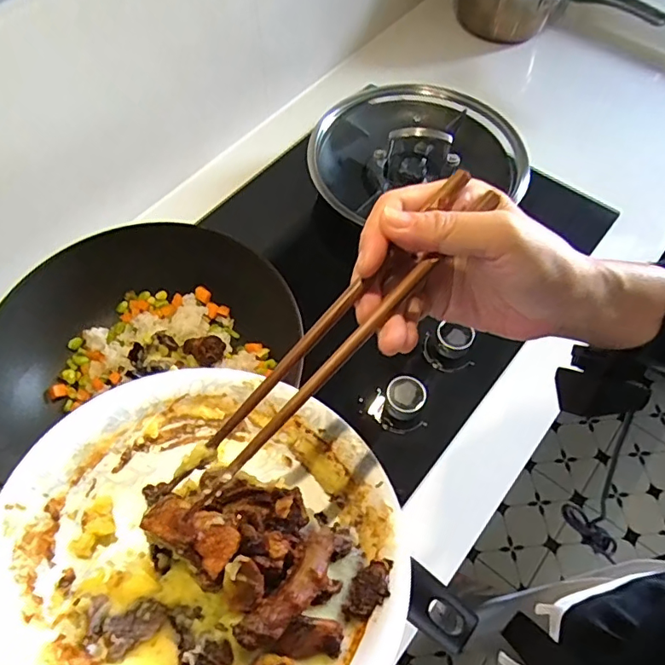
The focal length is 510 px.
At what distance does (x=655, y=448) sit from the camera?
152.7 centimetres

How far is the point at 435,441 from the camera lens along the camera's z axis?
56.8cm

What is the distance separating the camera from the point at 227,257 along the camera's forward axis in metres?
0.52

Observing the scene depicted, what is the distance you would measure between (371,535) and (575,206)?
2.081 ft

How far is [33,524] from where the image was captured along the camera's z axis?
0.24m

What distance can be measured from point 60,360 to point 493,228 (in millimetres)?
447

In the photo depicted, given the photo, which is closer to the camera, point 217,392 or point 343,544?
point 343,544

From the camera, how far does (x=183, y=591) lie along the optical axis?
0.795 feet

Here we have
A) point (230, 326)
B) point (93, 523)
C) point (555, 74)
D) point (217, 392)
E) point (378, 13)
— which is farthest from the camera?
point (378, 13)

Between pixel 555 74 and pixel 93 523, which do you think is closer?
pixel 93 523

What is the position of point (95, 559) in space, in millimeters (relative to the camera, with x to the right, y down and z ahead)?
(-120, 115, 251)

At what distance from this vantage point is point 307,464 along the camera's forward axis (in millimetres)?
306

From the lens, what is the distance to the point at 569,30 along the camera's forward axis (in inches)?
38.03

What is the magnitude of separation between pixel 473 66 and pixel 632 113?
11.90 inches

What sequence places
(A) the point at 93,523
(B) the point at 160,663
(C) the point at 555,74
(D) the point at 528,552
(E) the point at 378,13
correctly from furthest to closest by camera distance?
(D) the point at 528,552 > (E) the point at 378,13 > (C) the point at 555,74 > (A) the point at 93,523 > (B) the point at 160,663

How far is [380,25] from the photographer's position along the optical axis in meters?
1.10

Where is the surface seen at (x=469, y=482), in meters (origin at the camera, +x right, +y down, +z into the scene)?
(0.156, 0.171, 0.579)

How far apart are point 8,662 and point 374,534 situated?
17.4 cm

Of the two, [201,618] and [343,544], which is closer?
[201,618]

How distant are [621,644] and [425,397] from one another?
0.27 metres

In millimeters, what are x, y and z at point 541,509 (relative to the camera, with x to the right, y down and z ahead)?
(587, 497, 1422)

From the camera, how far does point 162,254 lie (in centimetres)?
52.4

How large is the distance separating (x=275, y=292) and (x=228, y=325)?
60 millimetres
